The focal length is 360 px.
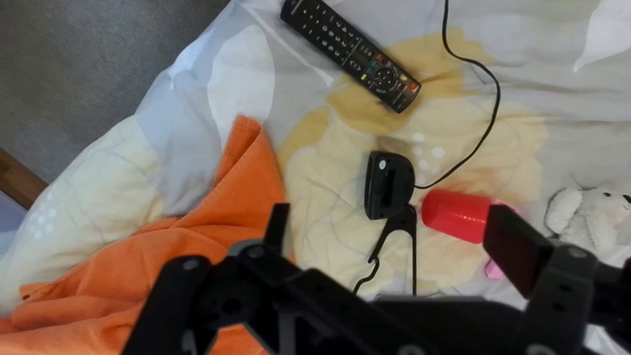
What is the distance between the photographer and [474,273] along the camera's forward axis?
2.048ft

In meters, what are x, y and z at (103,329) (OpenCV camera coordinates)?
(-0.238, 0.168, 0.402)

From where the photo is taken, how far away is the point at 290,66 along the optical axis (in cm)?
48.6

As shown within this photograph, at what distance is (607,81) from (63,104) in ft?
4.76

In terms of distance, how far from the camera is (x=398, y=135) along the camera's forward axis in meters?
0.53

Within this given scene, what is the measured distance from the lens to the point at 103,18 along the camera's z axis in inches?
44.73

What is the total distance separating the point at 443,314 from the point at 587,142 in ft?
2.04

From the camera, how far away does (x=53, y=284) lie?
50.8 centimetres

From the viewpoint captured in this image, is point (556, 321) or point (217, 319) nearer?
point (556, 321)

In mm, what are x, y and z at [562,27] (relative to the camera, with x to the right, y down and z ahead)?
(339, -210, 503)

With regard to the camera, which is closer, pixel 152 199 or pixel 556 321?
pixel 556 321

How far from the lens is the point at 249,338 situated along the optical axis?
488 mm

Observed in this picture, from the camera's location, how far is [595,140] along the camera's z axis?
22.31 inches

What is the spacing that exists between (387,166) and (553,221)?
313 millimetres

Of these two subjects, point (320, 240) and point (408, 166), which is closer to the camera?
point (408, 166)

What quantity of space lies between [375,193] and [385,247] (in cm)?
11.3

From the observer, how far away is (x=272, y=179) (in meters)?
0.50
